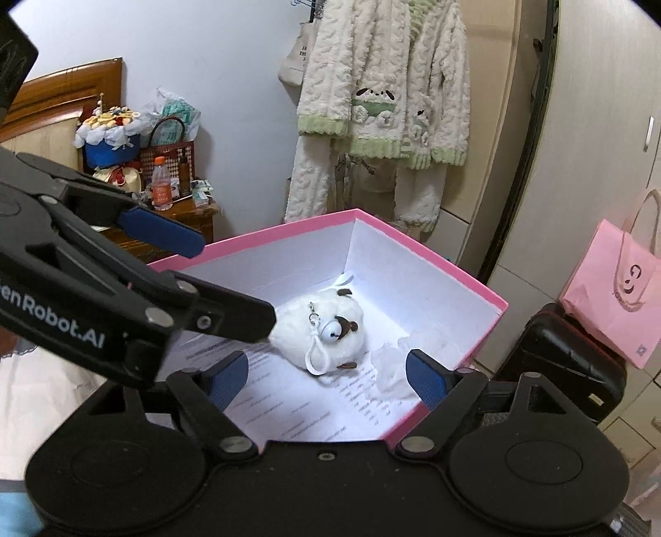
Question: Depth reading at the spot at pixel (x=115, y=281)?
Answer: 0.064 metres

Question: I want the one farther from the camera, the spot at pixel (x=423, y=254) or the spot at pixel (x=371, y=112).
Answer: The spot at pixel (x=371, y=112)

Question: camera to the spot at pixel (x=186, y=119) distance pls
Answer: 0.919 metres

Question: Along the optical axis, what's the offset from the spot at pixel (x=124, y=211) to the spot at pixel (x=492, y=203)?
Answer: 0.837 metres

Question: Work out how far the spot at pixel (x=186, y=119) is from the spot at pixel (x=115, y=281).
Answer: 1.144 metres

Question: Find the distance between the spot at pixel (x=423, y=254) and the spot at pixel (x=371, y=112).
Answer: 0.578 metres

